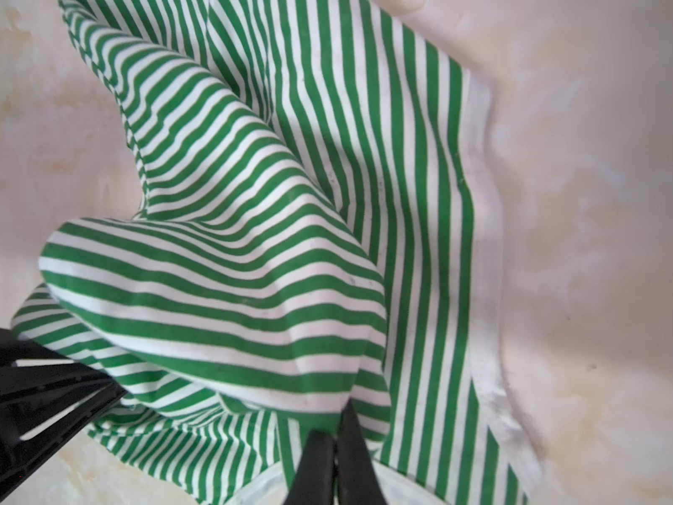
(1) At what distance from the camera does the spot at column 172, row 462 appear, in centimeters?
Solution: Roughly 18.6 cm from the viewpoint.
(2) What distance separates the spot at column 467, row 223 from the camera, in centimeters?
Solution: Estimated at 13.0 cm.
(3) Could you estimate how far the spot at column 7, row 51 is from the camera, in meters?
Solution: Somewhere near 0.256 m.
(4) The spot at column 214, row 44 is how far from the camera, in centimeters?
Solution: The spot at column 214, row 44 sits about 16.4 cm away.
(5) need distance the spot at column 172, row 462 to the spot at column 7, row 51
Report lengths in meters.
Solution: Estimated: 0.368 m.
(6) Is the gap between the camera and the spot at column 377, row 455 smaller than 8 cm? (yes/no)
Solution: no
